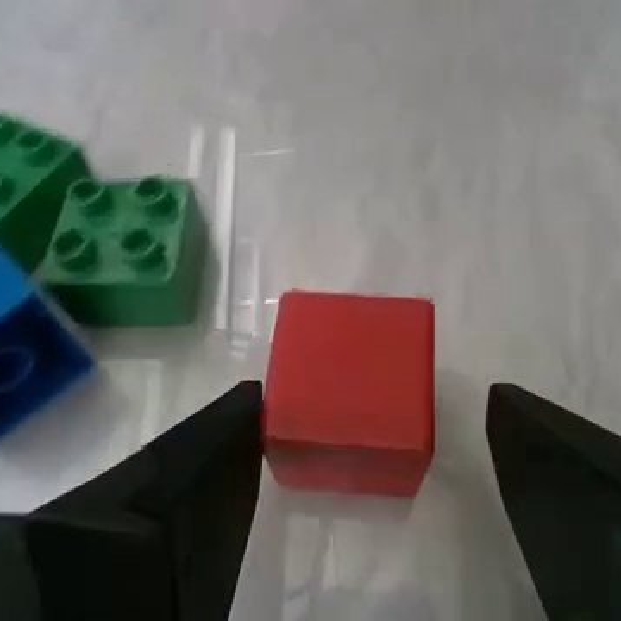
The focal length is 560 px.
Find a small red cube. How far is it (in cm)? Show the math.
Position in the image: (349, 402)
Opposite edges: (265, 387), (434, 399)
Size in pixels = sqrt((434 - 265)^2 + (399 - 387)^2) = 169 px
Actual size: about 2.9 cm
Distance from the camera = focal length * actual size / size in pixels = 560 * 2.9 / 169 = 9.6 cm
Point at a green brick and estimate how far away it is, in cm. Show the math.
Position in the image: (126, 252)
Opposite edges: (50, 250), (204, 250)
Size in pixels = 204 - 50 = 154 px
Actual size: about 3.6 cm
Distance from the camera = focal length * actual size / size in pixels = 560 * 3.6 / 154 = 13.1 cm
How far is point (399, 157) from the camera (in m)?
0.17
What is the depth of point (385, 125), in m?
0.18
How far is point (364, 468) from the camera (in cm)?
10.1
